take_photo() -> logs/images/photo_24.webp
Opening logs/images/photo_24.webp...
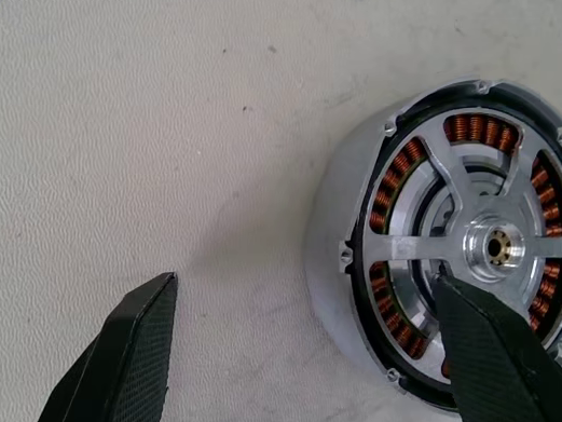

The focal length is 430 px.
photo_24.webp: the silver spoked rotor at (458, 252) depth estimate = 11.1 centimeters
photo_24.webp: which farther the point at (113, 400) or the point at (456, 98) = The point at (456, 98)
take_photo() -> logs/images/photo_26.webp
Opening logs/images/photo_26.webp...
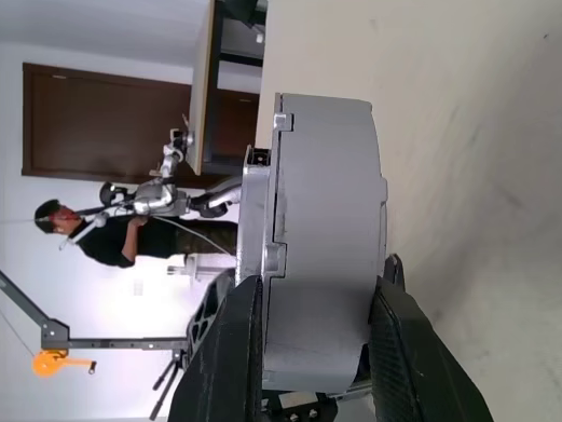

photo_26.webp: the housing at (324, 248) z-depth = 9.0 centimeters
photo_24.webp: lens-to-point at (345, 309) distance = 10.0 centimeters
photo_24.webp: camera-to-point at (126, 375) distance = 6.7 centimeters
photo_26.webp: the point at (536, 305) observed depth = 15.6 centimeters
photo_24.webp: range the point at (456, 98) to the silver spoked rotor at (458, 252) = 3.9 centimeters
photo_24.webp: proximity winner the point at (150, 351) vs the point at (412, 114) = The point at (150, 351)
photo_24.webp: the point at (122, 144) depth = 10.2 centimeters
